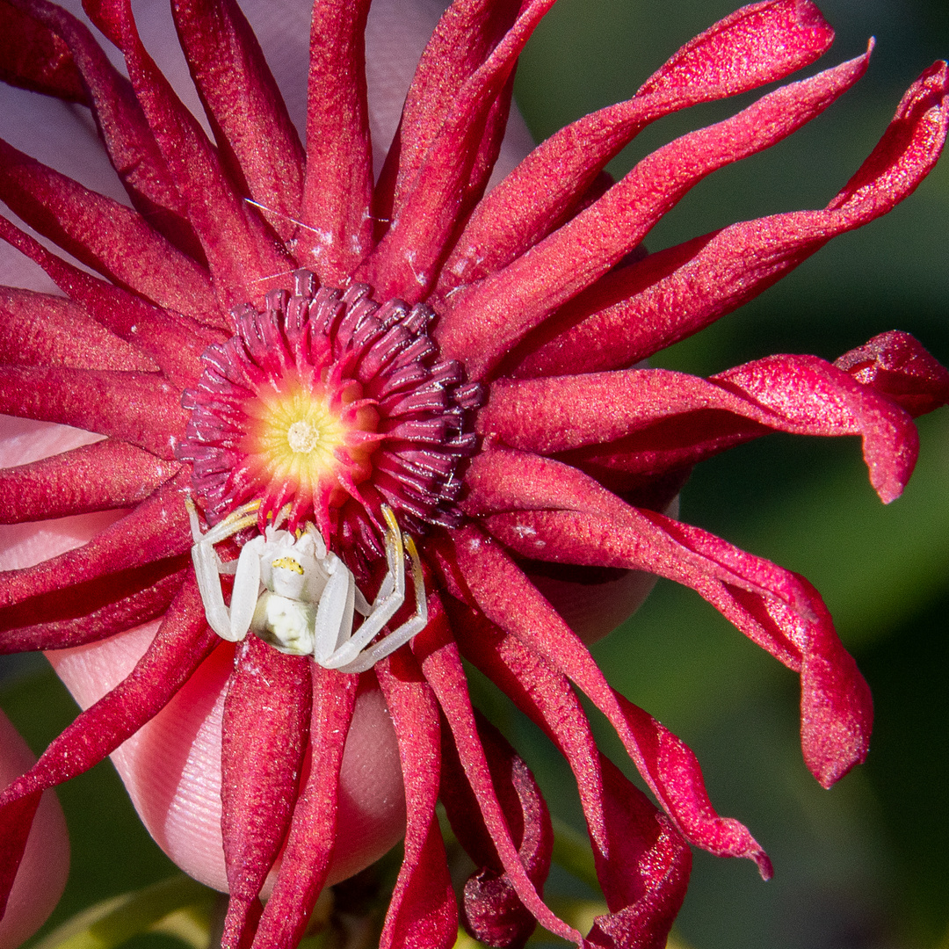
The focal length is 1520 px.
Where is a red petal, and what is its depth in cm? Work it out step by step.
Location: (691, 409)
Edge pixels: (482, 413), (911, 420)
Apparent size = sqrt((911 - 482)^2 + (420 - 413)^2) = 429 px
Physical size: about 2.1 cm
Depth = focal length * physical size / apparent size = 1520 * 2.1 / 429 = 7.4 cm
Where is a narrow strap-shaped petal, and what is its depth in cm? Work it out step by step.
Location: (621, 220)
Edge pixels: (443, 349), (868, 54)
Apparent size = sqrt((868 - 443)^2 + (349 - 54)^2) = 517 px
Physical size: about 2.6 cm
Depth = focal length * physical size / apparent size = 1520 * 2.6 / 517 = 7.6 cm
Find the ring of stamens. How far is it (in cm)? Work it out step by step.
Location: (330, 416)
Edge pixels: (185, 395), (475, 438)
Apparent size = sqrt((475 - 185)^2 + (438 - 395)^2) = 293 px
Physical size: about 1.5 cm
Depth = focal length * physical size / apparent size = 1520 * 1.5 / 293 = 7.8 cm
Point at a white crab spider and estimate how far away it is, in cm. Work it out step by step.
Location: (305, 592)
Edge pixels: (192, 560), (424, 625)
Apparent size = sqrt((424 - 192)^2 + (625 - 560)^2) = 241 px
Physical size: about 1.2 cm
Depth = focal length * physical size / apparent size = 1520 * 1.2 / 241 = 7.6 cm
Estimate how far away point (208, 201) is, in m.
0.081
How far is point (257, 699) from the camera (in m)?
0.082
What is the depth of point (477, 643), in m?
0.083
